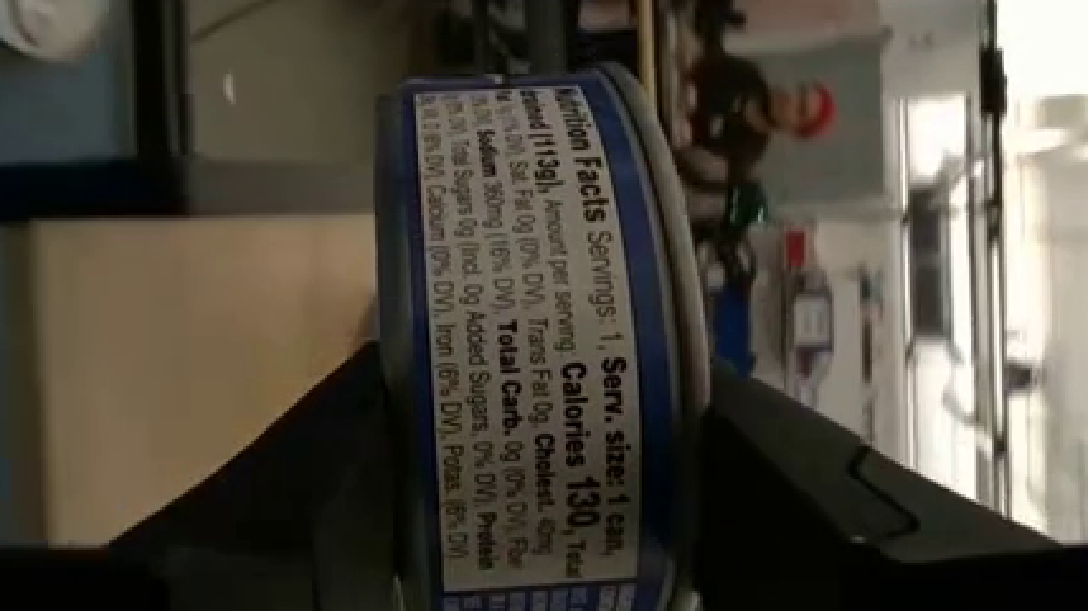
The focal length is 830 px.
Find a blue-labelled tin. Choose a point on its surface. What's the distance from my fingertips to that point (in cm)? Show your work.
Where the fingertips would meet: pixel (520, 371), depth ≈ 10.9 cm
Blue-labelled tin: pixel (538, 275), depth ≈ 8.7 cm
Ahead = object depth - fingertip depth = 8.7 - 10.9 = -2.2 cm
Right of the fingertips ≈ 0.0 cm
Down from the fingertips ≈ -1.4 cm
Straight-line distance = √(ahead² + right² + down²) = √((-2.2)² + 0.0² + (-1.4)²) = 2.6 cm
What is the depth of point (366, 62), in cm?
245.9
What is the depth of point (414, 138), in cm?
9.8
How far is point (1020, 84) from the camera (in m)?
2.994
